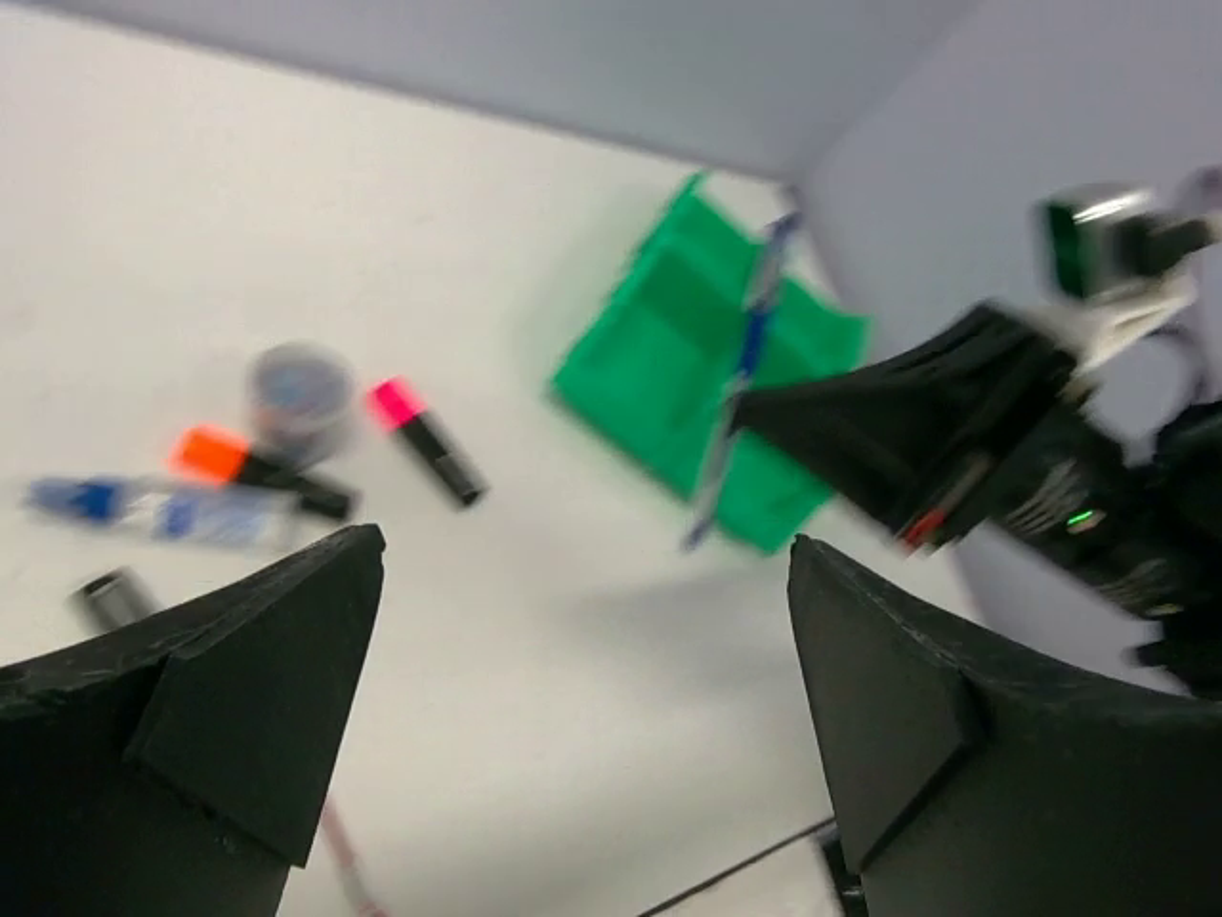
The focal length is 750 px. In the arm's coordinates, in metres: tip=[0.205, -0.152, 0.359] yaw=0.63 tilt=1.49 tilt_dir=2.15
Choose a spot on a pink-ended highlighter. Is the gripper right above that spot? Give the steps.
Pink-ended highlighter: pixel (396, 405)
Spot straight below the gripper: (246, 804)
Error right in the image ≈ 0.026 m
Error up in the image ≈ 0.257 m
Image right, in the arm's axes = (cos(yaw), sin(yaw)) = (cos(0.63), sin(0.63)) = (0.808, 0.589)
Image up, in the arm's axes = (-sin(yaw), cos(yaw)) = (-0.589, 0.808)
Move = error right · image right + error up · image up = 0.026 · (0.808, 0.589) + 0.257 · (-0.589, 0.808) = (-0.130, 0.223) m
New position = tip + move = (0.205, -0.152) + (-0.130, 0.223) = (0.075, 0.071) m
Length of the move = √((-0.130)² + 0.223²) = 0.258 m
Lined up (within 0.02 m)? 0.258 ≥ 0.02, so no
